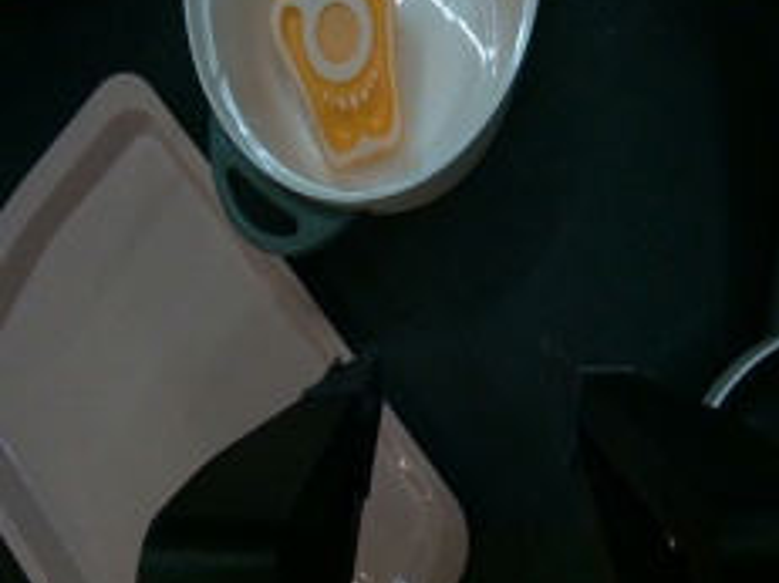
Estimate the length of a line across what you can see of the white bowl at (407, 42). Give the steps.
Physical size ≈ 10.3 cm
Edges: (190, 42), (527, 42)
Apparent size = 527 - 190 = 337 px
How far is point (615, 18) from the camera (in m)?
0.200
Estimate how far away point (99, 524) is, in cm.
21.4
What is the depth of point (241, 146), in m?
0.162
